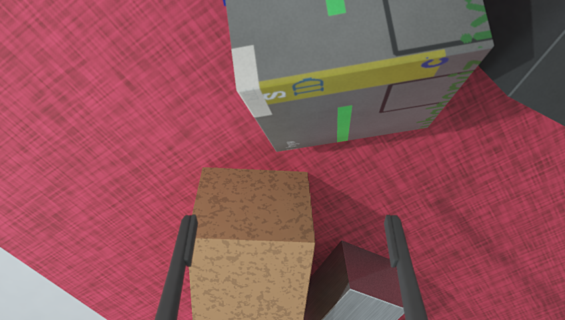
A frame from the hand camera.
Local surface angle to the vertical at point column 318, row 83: 45°
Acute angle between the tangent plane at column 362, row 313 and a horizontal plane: 0°
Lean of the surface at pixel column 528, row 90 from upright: 90°
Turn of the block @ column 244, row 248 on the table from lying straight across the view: 86°
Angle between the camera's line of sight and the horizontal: 56°
